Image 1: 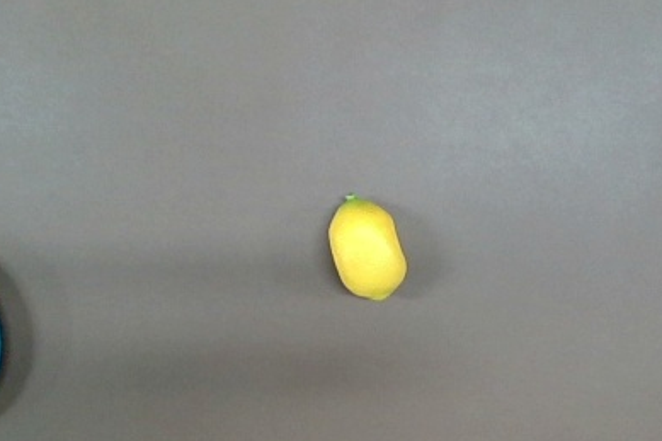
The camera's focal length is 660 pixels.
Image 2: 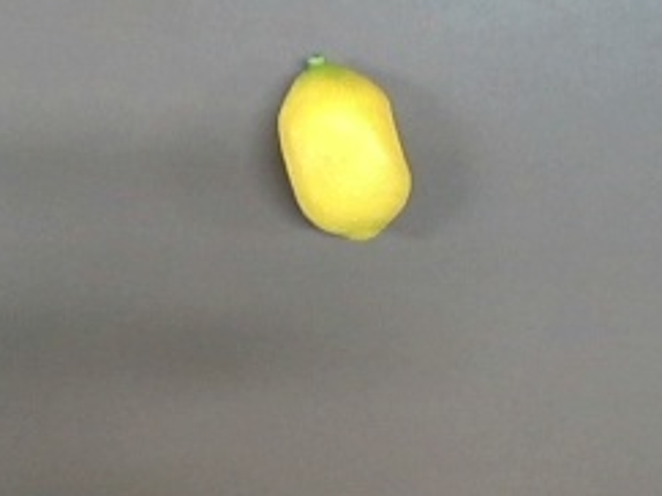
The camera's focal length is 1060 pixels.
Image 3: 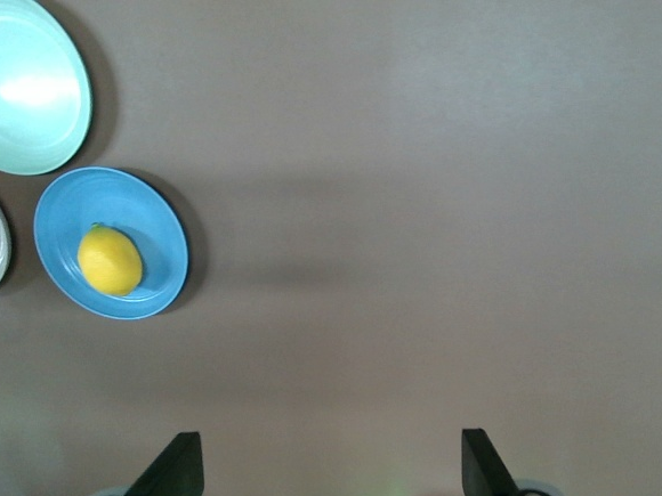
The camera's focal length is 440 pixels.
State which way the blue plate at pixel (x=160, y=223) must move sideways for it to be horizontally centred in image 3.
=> right
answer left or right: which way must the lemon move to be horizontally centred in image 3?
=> right
